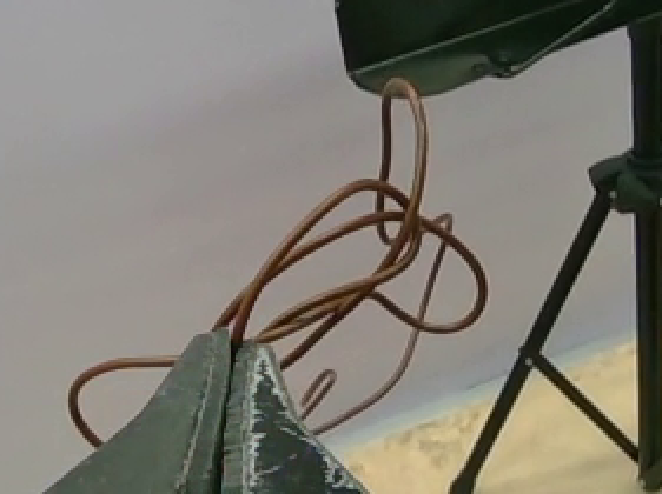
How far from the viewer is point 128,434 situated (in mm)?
101

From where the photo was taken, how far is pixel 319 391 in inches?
32.45

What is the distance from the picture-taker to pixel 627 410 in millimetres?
822

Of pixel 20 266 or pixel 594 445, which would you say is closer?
pixel 20 266

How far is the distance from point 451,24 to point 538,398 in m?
0.502

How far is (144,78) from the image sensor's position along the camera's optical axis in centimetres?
66.8

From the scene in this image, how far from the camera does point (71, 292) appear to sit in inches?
28.60

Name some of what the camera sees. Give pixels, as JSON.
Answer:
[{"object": "brown cable", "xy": [389, 245]}]

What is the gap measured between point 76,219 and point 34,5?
16.8 centimetres

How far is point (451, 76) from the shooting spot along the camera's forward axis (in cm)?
42.1

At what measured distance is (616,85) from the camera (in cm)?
80.5

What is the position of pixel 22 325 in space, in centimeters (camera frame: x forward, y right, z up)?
(72.5, -24.7, -6.3)

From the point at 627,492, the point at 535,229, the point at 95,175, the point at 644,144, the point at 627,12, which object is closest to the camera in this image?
the point at 627,12

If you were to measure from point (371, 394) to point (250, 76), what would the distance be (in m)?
0.332

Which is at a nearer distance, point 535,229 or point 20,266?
point 20,266

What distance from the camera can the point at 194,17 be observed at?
2.160ft

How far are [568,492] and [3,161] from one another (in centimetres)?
51.2

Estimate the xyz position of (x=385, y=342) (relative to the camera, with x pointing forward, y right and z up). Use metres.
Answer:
(0.848, 0.048, -0.086)
